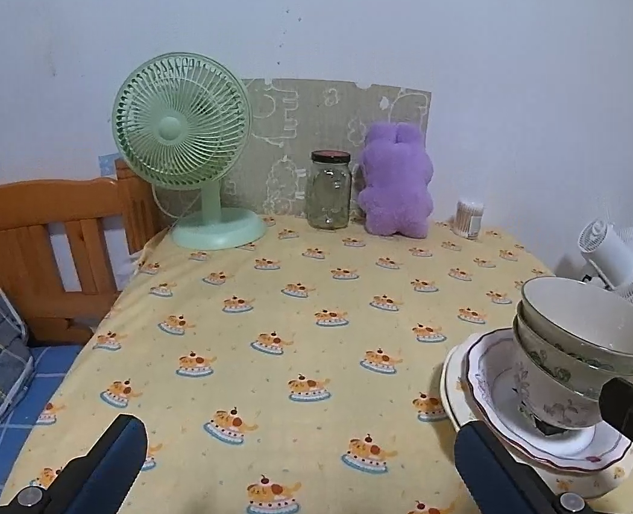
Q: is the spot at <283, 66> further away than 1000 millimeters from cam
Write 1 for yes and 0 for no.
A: 0
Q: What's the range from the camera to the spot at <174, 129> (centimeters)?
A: 46.8 centimeters.
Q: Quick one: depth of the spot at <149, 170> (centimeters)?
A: 51.2 centimeters.
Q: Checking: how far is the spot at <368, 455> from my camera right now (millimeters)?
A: 256 millimeters.
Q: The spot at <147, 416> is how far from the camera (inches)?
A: 10.8 inches.
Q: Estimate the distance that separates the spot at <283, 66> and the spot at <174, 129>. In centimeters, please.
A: 29.1 centimeters.
